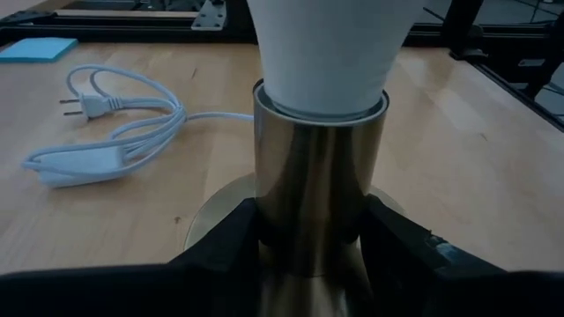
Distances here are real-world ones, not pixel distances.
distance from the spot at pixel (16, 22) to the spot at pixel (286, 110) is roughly 59.0 cm
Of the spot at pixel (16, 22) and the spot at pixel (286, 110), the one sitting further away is the spot at pixel (16, 22).
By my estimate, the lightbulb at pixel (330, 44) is 5.9 cm from the camera.
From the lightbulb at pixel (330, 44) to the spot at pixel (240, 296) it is 6.0 cm.
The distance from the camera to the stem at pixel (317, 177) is 7.7 cm.
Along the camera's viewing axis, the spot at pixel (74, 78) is 35.4 cm out.
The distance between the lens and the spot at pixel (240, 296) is 6.7 cm.
